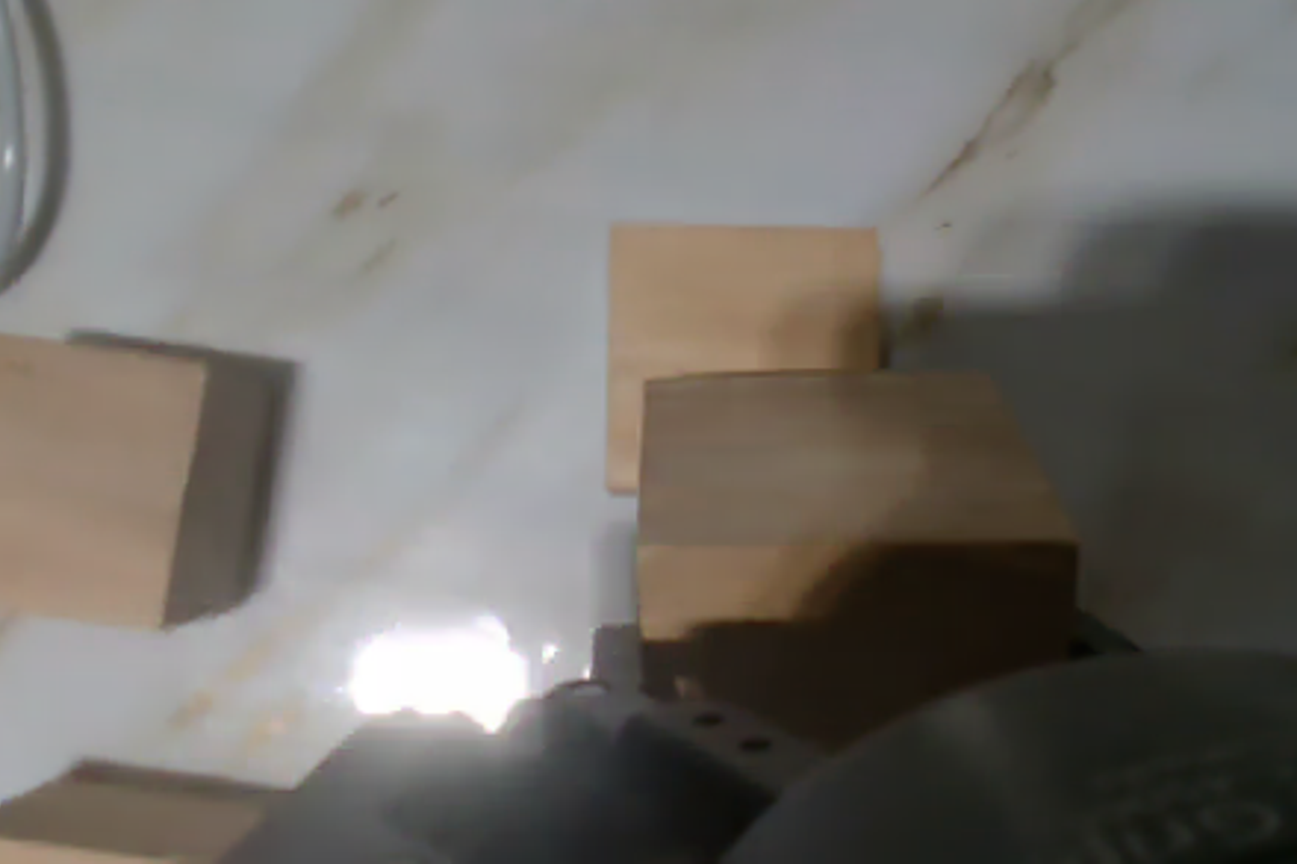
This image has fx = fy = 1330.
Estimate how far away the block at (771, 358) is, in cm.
29.3
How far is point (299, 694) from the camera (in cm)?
34.2
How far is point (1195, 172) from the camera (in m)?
0.356
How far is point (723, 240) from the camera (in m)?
0.297
